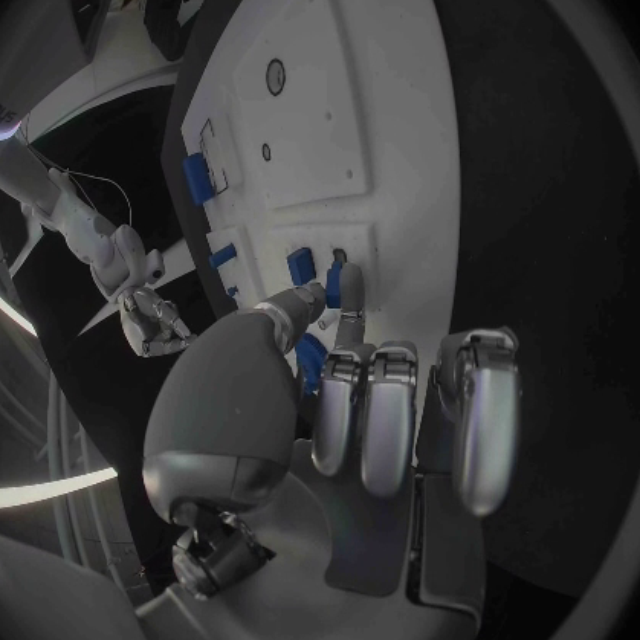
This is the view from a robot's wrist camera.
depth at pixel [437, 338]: 128 millimeters
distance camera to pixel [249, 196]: 215 millimeters
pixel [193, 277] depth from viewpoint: 1556 millimeters
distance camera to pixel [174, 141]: 331 millimeters
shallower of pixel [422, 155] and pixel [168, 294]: Pixel [422, 155]
